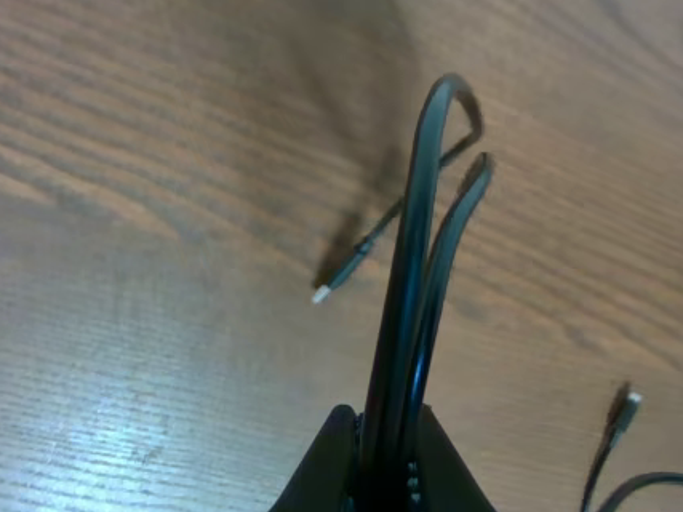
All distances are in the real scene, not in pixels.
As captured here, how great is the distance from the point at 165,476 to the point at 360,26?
268 mm

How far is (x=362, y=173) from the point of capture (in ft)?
0.985

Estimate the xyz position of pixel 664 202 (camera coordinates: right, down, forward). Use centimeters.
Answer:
(23.1, -3.8, 35.2)

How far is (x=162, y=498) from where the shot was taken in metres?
0.273

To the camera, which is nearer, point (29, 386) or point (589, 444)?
point (29, 386)

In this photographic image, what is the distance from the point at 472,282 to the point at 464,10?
170mm

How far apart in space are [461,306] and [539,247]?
6.7cm

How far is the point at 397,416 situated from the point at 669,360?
1.166 ft

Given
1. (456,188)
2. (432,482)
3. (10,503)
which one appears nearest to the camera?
(432,482)

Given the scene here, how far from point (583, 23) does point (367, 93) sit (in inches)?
6.56

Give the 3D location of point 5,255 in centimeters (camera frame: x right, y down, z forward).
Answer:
(-15.9, -0.1, 25.9)

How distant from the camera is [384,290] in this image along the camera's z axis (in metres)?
0.302

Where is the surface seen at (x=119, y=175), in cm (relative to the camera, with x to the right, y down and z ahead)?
(-11.2, -4.1, 27.1)

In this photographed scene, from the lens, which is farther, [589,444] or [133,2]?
[589,444]

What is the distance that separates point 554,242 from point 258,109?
0.662 ft

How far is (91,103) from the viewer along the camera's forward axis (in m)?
0.268

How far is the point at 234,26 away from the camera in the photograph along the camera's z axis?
11.23 inches

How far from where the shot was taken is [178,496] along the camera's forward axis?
0.901 ft

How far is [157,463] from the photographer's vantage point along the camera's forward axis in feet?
0.894

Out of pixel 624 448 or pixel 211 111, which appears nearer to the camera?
pixel 211 111

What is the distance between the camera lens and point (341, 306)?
29.6cm

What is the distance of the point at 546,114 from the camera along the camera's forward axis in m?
0.330

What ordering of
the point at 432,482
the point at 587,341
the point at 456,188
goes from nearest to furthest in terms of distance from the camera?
the point at 432,482, the point at 456,188, the point at 587,341
